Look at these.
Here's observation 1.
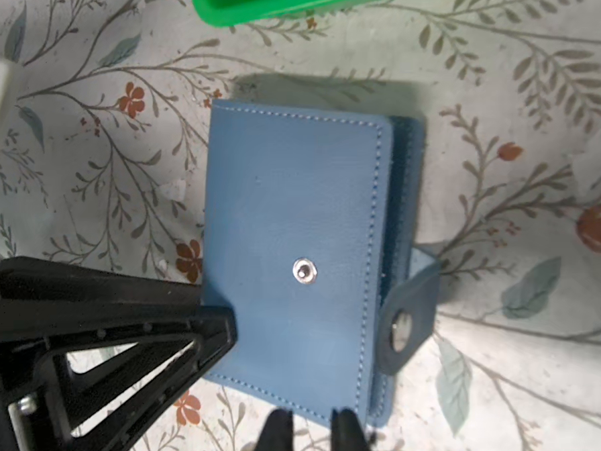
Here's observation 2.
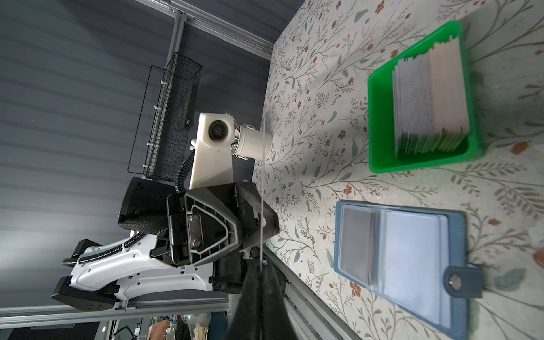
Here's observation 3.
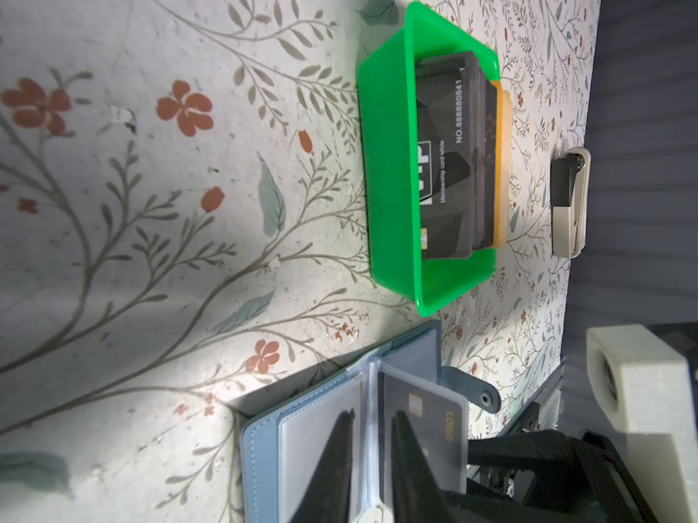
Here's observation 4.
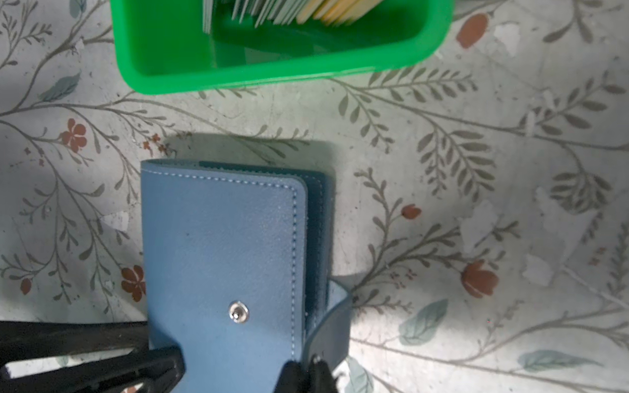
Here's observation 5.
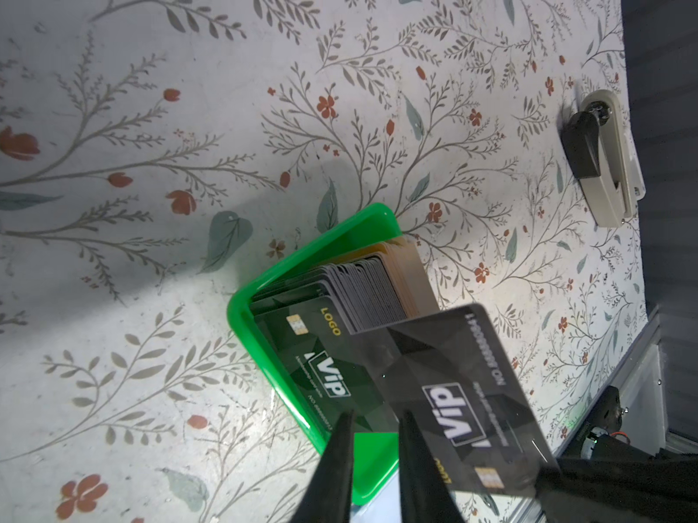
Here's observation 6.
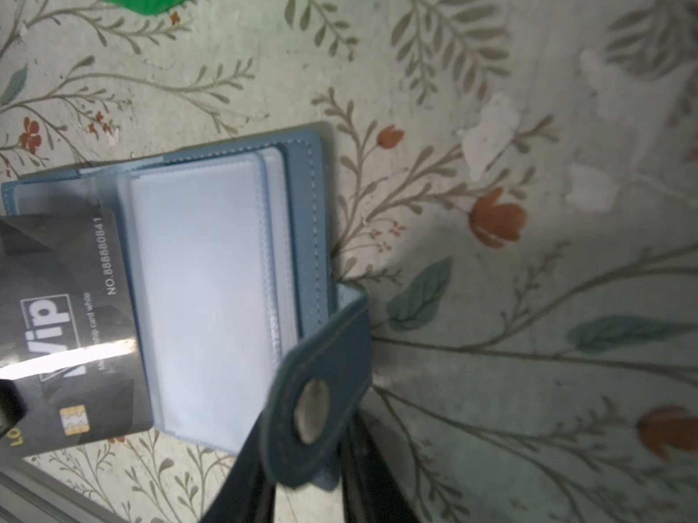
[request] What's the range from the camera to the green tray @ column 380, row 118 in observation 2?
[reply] 24.4 centimeters
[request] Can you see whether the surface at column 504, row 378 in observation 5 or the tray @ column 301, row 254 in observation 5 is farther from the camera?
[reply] the tray @ column 301, row 254 in observation 5
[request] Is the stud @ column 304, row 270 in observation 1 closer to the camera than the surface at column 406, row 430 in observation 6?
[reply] no
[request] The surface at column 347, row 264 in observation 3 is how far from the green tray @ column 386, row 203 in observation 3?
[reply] 3.8 centimeters
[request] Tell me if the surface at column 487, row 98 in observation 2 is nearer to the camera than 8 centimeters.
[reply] no
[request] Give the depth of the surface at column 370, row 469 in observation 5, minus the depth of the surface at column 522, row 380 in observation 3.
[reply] -23.8 centimeters
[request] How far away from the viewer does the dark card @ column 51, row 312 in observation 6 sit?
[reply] 9.4 centimeters
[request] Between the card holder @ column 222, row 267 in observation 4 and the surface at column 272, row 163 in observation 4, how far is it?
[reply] 4.3 centimeters
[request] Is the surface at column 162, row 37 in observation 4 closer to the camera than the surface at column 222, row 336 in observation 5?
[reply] yes
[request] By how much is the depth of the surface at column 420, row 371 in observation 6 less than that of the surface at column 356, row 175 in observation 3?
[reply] 7.2 centimeters
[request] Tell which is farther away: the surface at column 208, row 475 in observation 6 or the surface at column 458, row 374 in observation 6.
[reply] the surface at column 208, row 475 in observation 6
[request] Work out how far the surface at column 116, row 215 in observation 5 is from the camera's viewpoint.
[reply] 14.1 centimeters
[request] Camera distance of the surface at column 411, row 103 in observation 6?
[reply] 7.8 centimeters
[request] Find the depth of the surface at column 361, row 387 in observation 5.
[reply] 15.4 centimeters
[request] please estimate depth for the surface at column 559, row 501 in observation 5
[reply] 9.6 centimeters
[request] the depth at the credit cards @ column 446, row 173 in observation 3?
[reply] 15.0 centimeters
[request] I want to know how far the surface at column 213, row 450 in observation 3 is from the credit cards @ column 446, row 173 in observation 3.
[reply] 15.9 centimeters
